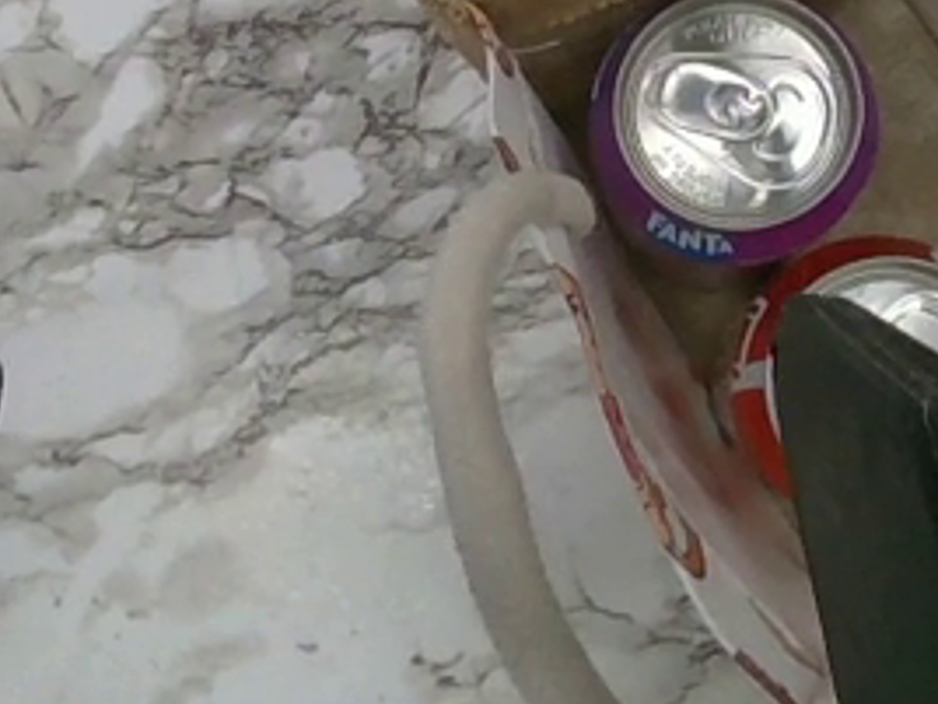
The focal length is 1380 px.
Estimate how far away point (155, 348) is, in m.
0.430
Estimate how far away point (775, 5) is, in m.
0.305
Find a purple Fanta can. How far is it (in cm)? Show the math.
Pixel: (729, 120)
Opposite edges: (589, 127), (873, 127)
Span in the image = 873 - 589 = 284 px
True span ~ 6.1 cm
Depth = focal length * true span / span in the image = 1380 * 6.1 / 284 = 29.6 cm
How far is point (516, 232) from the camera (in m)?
0.234
